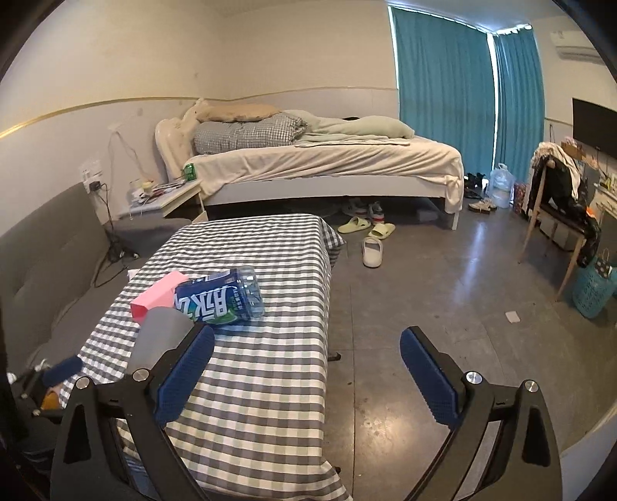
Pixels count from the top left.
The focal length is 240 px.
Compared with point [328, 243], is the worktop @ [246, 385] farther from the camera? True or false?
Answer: false
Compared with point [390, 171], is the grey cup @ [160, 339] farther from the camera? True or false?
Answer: false
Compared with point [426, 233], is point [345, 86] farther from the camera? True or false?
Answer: true
